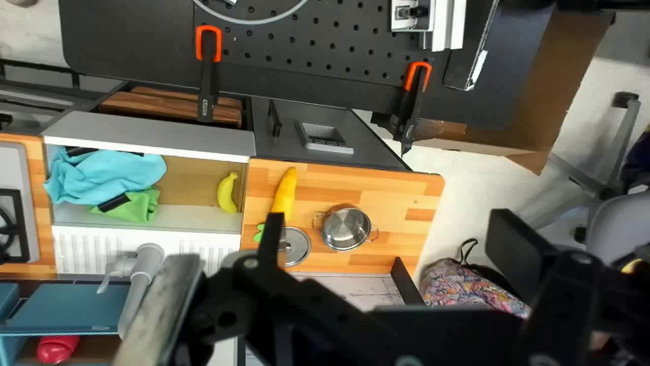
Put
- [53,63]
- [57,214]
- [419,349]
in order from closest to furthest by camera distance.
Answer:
1. [419,349]
2. [57,214]
3. [53,63]

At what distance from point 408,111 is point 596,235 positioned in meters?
0.774

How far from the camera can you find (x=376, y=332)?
0.251 feet

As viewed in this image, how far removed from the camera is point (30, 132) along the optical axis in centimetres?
62.2

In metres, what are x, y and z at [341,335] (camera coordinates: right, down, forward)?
(0.003, 0.032, 0.078)

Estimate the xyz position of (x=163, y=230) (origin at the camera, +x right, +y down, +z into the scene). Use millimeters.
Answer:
(-308, 88, 710)

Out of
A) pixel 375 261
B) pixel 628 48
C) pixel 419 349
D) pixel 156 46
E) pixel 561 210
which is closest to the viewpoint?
pixel 419 349

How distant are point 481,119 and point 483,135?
346 mm

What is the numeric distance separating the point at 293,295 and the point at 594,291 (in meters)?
0.076

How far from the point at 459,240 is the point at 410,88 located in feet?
3.279

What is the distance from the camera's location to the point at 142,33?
56.7 cm

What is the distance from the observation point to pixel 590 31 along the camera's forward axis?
0.898 m

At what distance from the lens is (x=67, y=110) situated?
2.414ft

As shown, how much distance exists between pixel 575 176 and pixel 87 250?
5.016 feet

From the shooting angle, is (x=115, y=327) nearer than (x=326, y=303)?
No

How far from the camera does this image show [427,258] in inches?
59.27

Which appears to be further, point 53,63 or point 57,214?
point 53,63

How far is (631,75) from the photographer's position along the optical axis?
133.5 centimetres

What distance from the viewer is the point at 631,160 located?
1266mm

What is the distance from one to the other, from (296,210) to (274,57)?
11.20 inches

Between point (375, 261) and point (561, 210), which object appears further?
point (561, 210)

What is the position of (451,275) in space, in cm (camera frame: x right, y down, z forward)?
(47.6, 34.5, 140.4)

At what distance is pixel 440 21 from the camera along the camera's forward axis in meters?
0.581
